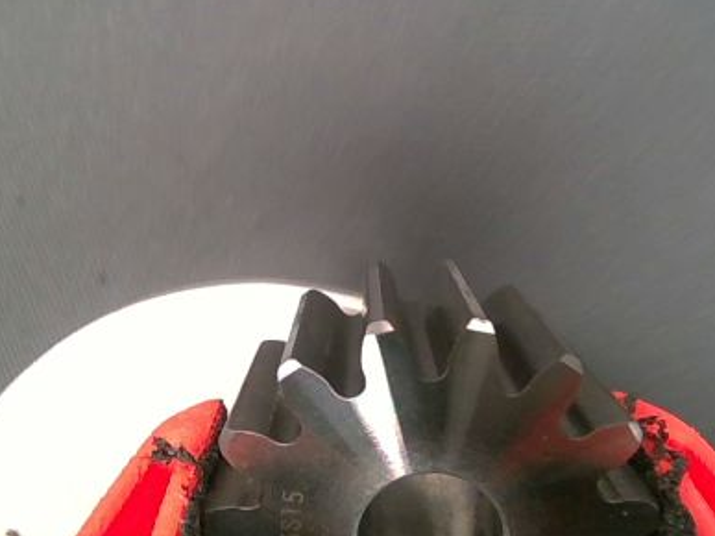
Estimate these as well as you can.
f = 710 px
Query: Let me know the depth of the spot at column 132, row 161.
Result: 0.137 m, roughly.
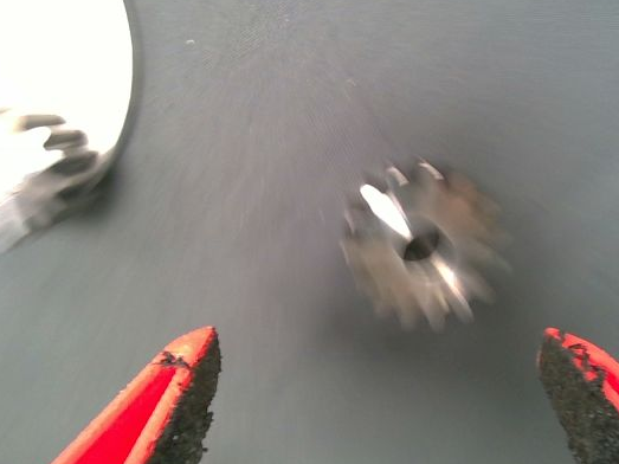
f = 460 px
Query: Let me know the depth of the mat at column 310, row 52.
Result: 0.156 m, roughly.
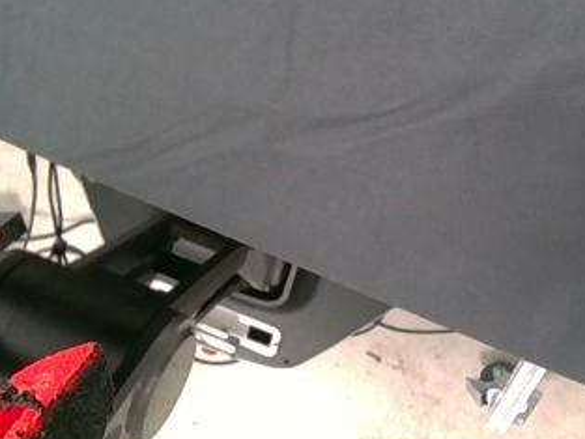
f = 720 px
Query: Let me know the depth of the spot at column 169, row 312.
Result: 0.651 m, roughly.
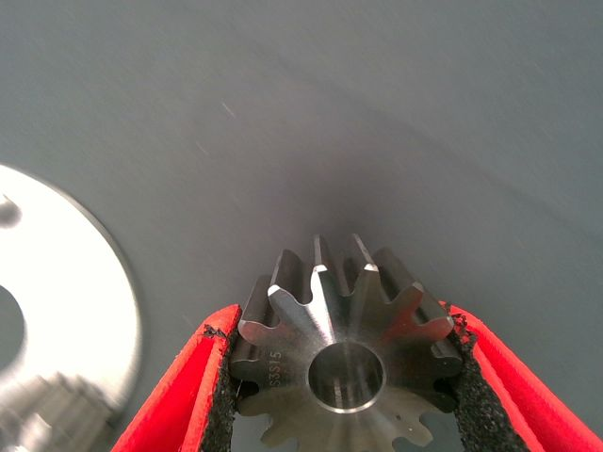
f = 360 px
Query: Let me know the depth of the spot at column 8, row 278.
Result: 0.149 m, roughly.
